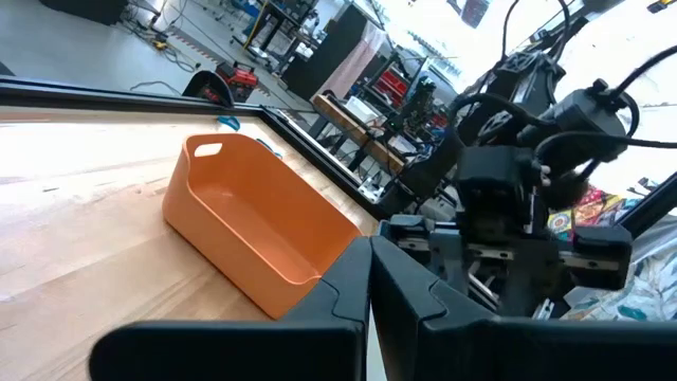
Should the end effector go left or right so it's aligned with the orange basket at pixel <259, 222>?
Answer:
left
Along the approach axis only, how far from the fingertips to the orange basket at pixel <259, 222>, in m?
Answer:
0.298
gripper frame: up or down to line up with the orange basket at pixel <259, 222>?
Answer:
down
